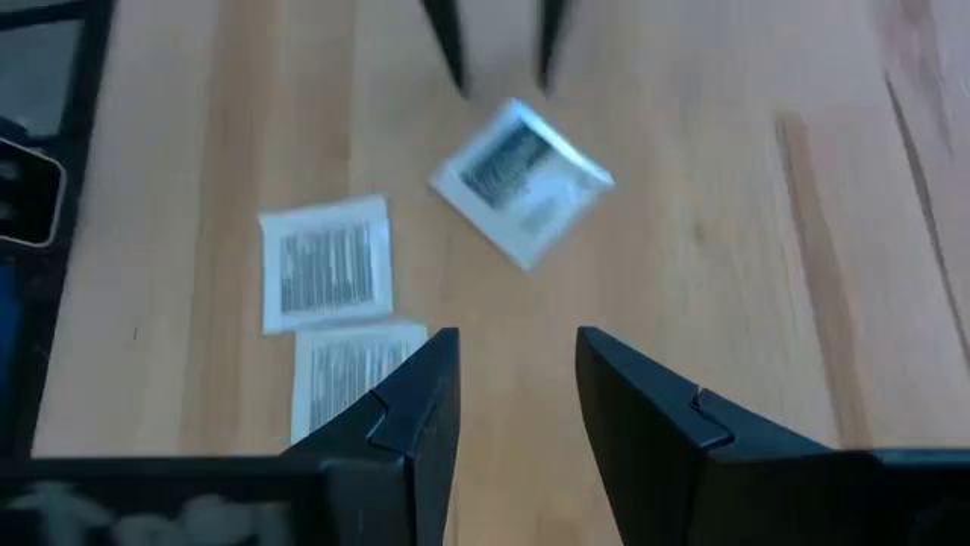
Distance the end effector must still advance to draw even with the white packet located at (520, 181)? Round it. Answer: 4 in.
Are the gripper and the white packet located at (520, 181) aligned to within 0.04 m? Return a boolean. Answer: True
